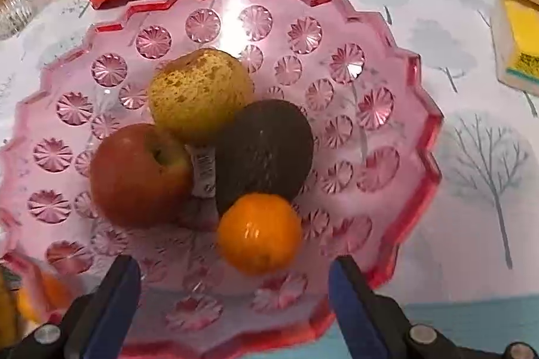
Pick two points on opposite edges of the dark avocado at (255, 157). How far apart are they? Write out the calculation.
Actual size ≈ 5.5 cm
Edges: (215, 157), (312, 157)
Size in pixels = 312 - 215 = 97 px
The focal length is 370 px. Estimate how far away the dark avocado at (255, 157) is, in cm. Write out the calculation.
Depth = focal length * actual size / size in pixels = 370 * 5.5 / 97 = 21.0 cm
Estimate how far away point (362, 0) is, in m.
0.333
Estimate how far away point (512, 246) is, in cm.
18.5
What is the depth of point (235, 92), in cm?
23.2
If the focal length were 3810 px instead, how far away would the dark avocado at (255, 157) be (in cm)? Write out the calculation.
Depth = focal length * actual size / size in pixels = 3810 * 5.5 / 97 = 216.0 cm
